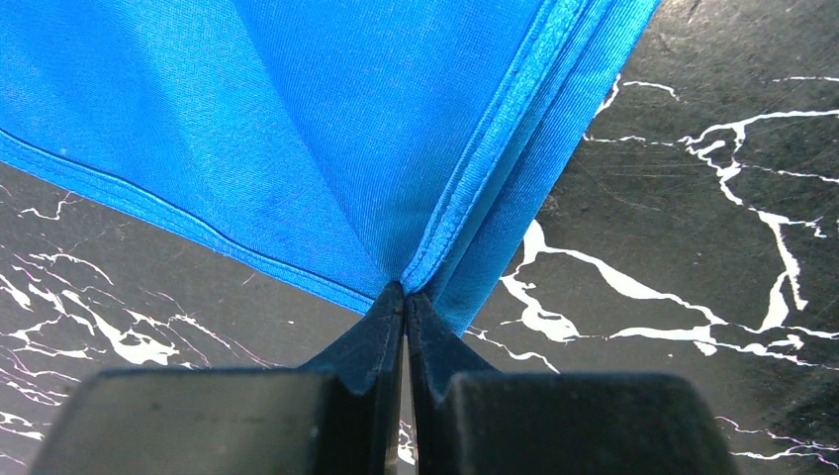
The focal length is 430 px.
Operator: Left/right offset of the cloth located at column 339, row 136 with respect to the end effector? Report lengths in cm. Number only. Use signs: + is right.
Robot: -1.8
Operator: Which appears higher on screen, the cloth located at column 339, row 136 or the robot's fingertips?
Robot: the cloth located at column 339, row 136
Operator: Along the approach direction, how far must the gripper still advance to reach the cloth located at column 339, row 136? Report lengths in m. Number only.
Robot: 0.018
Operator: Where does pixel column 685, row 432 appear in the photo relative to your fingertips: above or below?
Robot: below
